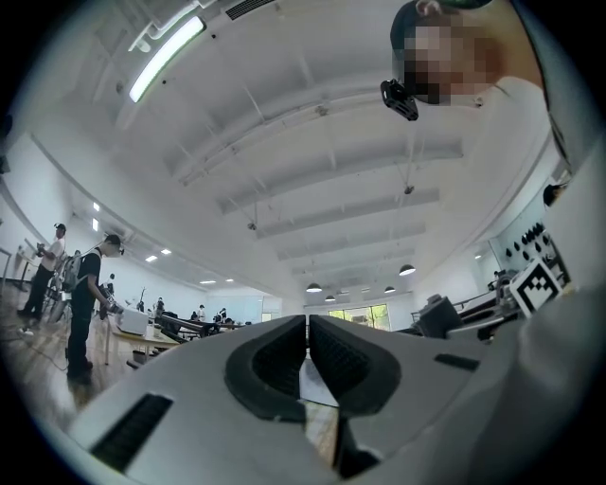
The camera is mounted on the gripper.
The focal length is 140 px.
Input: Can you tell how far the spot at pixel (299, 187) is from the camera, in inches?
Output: 106.9 in
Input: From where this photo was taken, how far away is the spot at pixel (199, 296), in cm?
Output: 557.0 cm
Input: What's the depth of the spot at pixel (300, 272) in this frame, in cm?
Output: 609.4 cm
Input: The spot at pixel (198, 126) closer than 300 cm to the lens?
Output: yes
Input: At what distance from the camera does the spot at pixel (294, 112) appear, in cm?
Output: 146.0 cm
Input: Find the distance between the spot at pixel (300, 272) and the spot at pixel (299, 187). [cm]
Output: 415.6 cm
